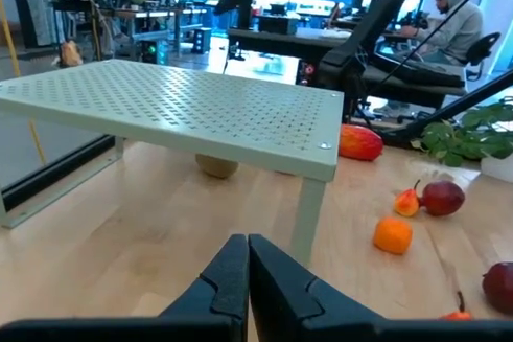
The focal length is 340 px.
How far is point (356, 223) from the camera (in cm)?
42.7
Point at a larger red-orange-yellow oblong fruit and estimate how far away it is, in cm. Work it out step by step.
Position in the image: (360, 142)
Endpoints: (359, 159), (363, 126)
Apparent size = √((363 - 359)² + (159 - 126)²) = 33 px
Real size ≈ 5.8 cm
Distance = focal length × real size / apparent size = 340 × 5.8 / 33 = 59.8 cm
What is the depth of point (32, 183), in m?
0.43
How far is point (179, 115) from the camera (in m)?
0.27
